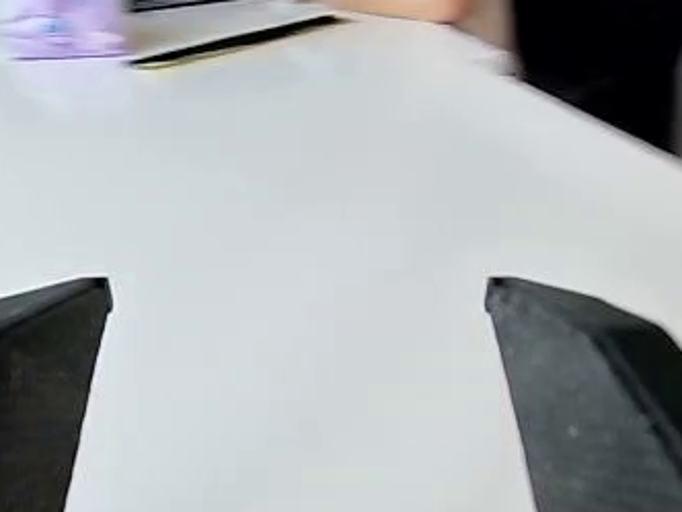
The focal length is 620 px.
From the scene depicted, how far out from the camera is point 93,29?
60.4 cm

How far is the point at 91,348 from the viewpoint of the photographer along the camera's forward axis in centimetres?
9.3

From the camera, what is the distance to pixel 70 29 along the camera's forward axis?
0.599m

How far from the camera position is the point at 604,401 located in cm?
6.8

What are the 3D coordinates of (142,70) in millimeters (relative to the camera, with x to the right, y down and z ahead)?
(-186, -173, 579)

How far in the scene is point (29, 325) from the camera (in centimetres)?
7.5

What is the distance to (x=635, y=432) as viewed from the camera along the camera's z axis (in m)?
0.063

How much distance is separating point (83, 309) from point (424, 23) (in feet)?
2.300

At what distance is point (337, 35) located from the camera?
680mm

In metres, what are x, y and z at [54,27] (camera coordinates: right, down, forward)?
(-0.277, -0.221, 0.596)

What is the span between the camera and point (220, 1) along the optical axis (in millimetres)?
794

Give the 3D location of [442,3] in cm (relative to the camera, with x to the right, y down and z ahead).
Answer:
(11.2, -28.1, 69.7)

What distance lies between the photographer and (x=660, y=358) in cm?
6.8
